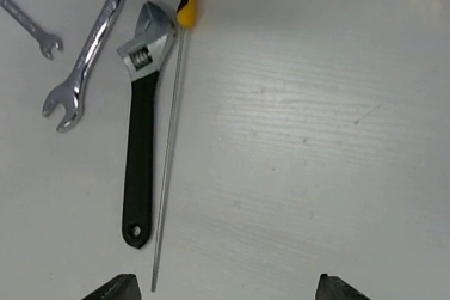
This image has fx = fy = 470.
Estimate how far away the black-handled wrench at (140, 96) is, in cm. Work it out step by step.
Real size ≈ 18.2 cm
Endpoints: (123, 236), (152, 3)
Size in the image = sqrt((152 - 123)^2 + (236 - 3)^2) = 235 px
Distance = focal length * real size / size in the image = 470 * 18.2 / 235 = 36.4 cm
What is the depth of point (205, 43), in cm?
35.4
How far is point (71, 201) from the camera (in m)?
0.384
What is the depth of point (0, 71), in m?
0.427
